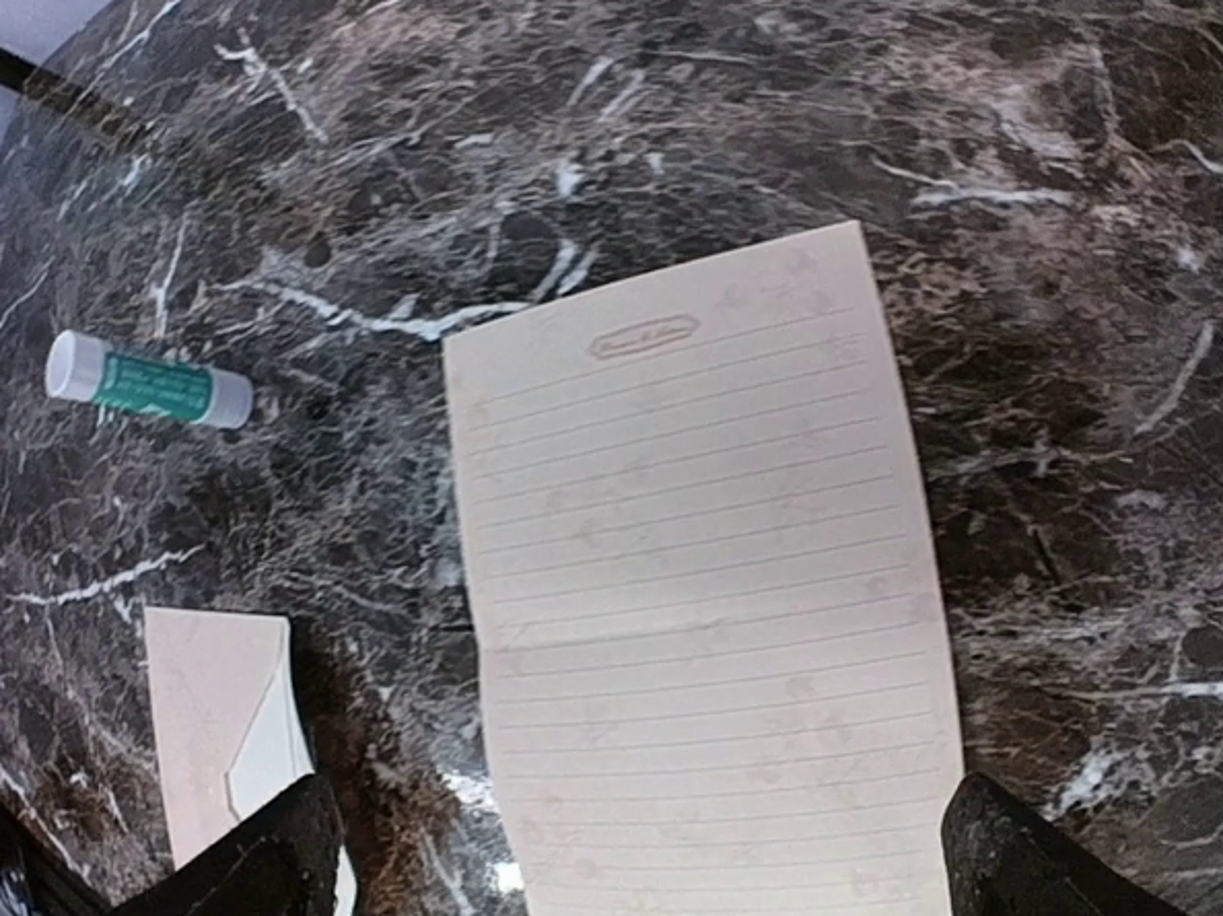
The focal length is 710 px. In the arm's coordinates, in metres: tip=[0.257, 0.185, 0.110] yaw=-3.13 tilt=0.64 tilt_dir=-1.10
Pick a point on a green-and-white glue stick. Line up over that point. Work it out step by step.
Green-and-white glue stick: at (85, 371)
Going straight down, the gripper lands at: (755, 697)
Gap right in the image ≈ -0.207 m
Gap up in the image ≈ 0.096 m
Image right, in the arm's axes = (cos(yaw), sin(yaw)) = (cos(-3.13), sin(-3.13)) = (-1.000, -0.012)
Image up, in the arm's axes = (-sin(yaw), cos(yaw)) = (0.012, -1.000)
Move = gap right × image right + gap up × image up = -0.207 × (-1.000, -0.012) + 0.096 × (0.012, -1.000) = (0.208, -0.094) m
Target = tip + move = (0.257, 0.185) + (0.208, -0.094) = (0.465, 0.091) m
Distance to move = √(0.208² + (-0.094)²) = 0.228 m
Lined up before moving (within 0.02 m)? 0.228 ≥ 0.02, so no
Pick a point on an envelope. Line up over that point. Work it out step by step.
Envelope: at (231, 742)
Going straight down, the gripper lands at: (755, 697)
Gap right in the image ≈ -0.221 m
Gap up in the image ≈ -0.045 m
Image right, in the arm's axes = (cos(yaw), sin(yaw)) = (cos(-3.13), sin(-3.13)) = (-1.000, -0.012)
Image up, in the arm's axes = (-sin(yaw), cos(yaw)) = (0.012, -1.000)
Move = gap right × image right + gap up × image up = -0.221 × (-1.000, -0.012) + (-0.045) × (0.012, -1.000) = (0.220, 0.048) m
Target = tip + move = (0.257, 0.185) + (0.220, 0.048) = (0.477, 0.233) m
Distance to move = √(0.220² + 0.048²) = 0.225 m
Lined up before moving (within 0.02 m)? 0.225 ≥ 0.02, so no
